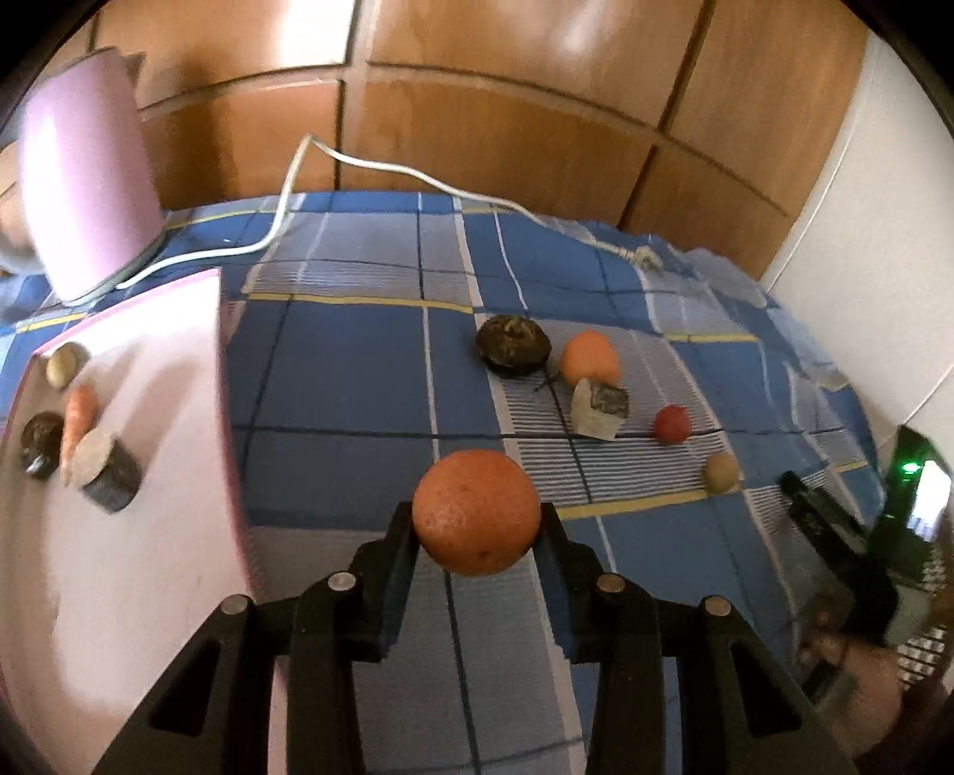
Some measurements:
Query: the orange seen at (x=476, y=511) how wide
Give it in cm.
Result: Something like 4 cm.
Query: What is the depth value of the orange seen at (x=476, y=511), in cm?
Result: That's 9 cm.
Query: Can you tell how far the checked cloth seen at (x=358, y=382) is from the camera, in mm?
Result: Its depth is about 194 mm.
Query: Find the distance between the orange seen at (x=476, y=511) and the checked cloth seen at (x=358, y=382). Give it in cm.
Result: 13 cm
